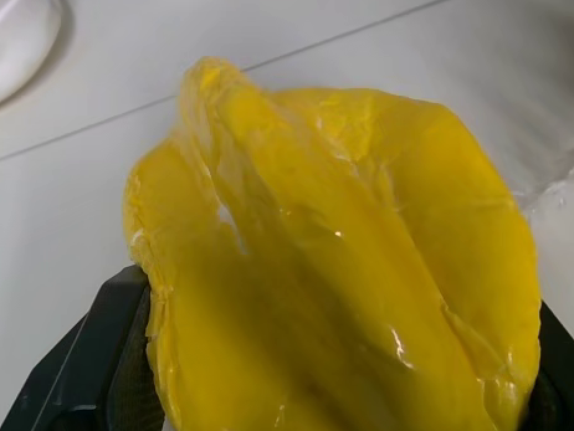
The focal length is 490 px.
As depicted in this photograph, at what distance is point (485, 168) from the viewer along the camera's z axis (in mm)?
73

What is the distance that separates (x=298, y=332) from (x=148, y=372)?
0.026m

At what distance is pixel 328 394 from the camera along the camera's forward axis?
0.062 meters

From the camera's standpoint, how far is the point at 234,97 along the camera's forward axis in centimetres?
7.4

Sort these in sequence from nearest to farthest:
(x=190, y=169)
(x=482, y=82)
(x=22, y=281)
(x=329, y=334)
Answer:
(x=329, y=334) → (x=190, y=169) → (x=22, y=281) → (x=482, y=82)

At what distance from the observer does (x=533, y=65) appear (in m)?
0.164

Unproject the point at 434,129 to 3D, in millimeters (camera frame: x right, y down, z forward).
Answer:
(23, -13, 78)

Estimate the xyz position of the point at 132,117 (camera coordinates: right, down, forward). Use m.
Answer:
(-0.057, -0.036, 0.178)

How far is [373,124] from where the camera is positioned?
0.082 metres

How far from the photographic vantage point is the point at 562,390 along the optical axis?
6.4 centimetres

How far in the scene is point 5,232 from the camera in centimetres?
15.1

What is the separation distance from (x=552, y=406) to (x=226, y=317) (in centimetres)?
4.4

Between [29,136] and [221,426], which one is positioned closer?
[221,426]

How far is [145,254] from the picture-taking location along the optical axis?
0.076 m

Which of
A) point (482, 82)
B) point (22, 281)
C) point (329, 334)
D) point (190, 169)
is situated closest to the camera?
point (329, 334)

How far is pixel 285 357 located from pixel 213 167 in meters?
0.031

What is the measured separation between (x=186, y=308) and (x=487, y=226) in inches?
1.68

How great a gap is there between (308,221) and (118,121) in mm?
137

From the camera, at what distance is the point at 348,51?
0.182 meters

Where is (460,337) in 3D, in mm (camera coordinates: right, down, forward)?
(21, 15, 61)

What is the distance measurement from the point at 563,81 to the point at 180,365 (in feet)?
0.491

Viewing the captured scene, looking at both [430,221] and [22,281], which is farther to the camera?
[22,281]

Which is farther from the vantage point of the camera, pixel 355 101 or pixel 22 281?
pixel 22 281
